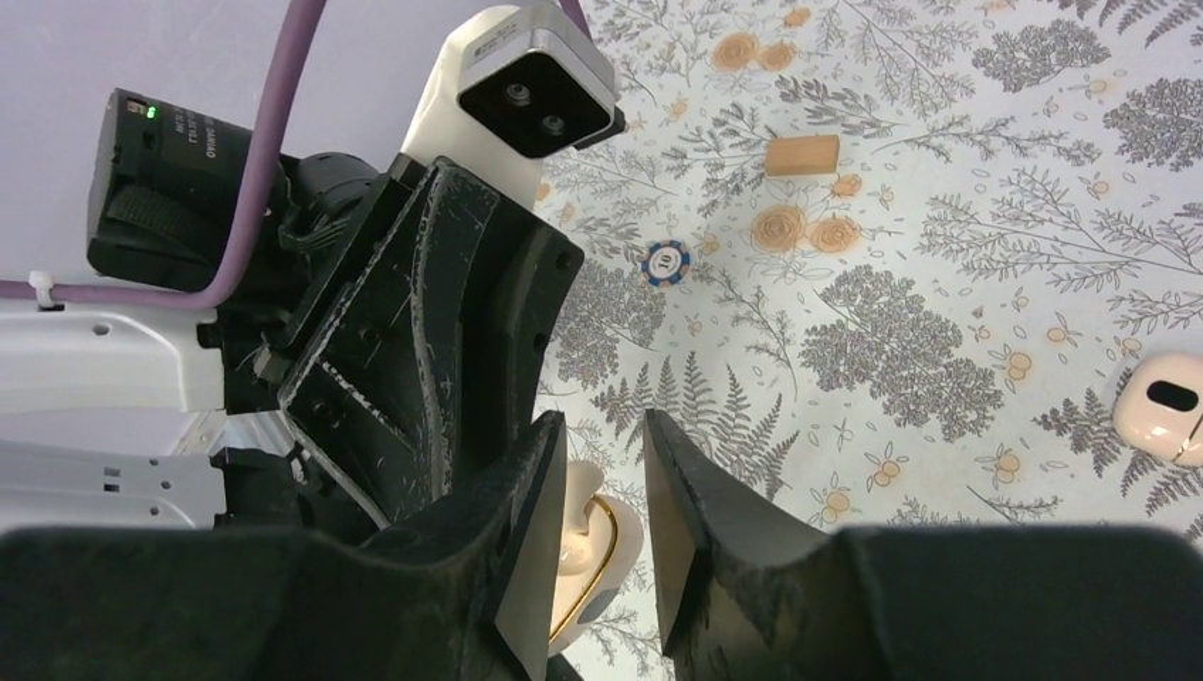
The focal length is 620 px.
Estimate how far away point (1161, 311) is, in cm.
33.1
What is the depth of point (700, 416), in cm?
43.3
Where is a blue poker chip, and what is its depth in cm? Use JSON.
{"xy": [666, 263], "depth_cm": 48.6}
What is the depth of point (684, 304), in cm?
46.7
